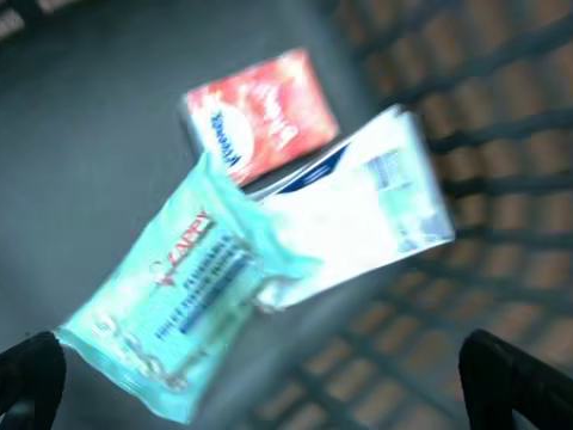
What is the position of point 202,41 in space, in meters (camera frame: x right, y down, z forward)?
(-0.048, -0.098, 0.216)

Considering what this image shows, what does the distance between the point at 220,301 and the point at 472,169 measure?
156mm

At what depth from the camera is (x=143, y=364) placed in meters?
0.18

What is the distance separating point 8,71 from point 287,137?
5.56 inches

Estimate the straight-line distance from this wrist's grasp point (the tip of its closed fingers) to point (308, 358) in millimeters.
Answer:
147

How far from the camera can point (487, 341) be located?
3.48 inches

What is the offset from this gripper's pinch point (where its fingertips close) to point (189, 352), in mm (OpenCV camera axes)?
(-41, 34, 92)

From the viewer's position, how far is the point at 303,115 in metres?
0.21

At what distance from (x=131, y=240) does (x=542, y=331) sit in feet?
0.66

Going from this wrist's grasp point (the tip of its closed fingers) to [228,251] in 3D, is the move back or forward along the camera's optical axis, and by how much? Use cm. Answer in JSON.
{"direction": "forward", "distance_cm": 9.1}

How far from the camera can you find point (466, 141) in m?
0.21

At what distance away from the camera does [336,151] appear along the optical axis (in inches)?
8.88

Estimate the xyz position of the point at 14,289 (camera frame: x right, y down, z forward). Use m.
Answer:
(-0.138, 0.038, 0.187)

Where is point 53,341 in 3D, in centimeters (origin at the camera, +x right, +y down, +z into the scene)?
(-5.4, 2.9, 8.5)

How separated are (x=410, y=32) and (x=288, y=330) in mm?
179

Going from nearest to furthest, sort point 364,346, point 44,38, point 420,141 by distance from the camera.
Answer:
point 44,38 → point 364,346 → point 420,141

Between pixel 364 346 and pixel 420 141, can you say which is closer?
pixel 364 346

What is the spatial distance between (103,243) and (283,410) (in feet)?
0.44

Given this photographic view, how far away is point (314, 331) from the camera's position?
0.24m

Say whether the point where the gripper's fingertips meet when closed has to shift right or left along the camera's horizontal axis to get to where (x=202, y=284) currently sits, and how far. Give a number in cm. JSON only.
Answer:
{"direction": "left", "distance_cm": 3.4}

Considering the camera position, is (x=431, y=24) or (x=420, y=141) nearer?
(x=431, y=24)

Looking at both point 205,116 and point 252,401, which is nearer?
point 205,116

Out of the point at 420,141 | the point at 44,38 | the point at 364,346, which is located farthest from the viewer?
the point at 420,141

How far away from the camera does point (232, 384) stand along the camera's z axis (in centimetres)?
22.6

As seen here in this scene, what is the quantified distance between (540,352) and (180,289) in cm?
15.9

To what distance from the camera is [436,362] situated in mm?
189

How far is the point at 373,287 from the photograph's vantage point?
0.25 meters
